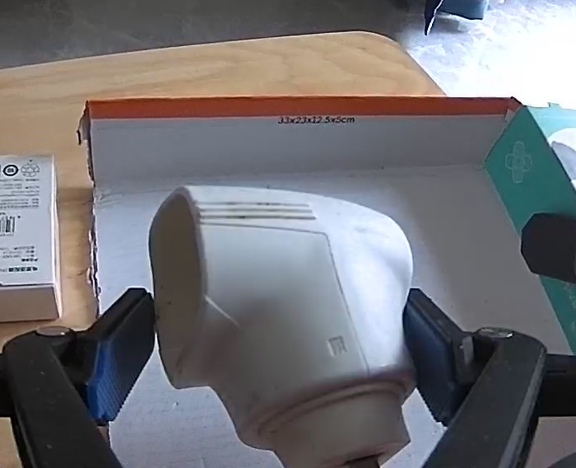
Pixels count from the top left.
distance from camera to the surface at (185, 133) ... 27.5cm
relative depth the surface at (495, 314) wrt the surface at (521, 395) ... 19.3cm
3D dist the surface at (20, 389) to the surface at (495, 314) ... 23.5cm
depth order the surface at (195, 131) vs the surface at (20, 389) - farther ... The surface at (195, 131)
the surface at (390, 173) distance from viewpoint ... 31.7cm
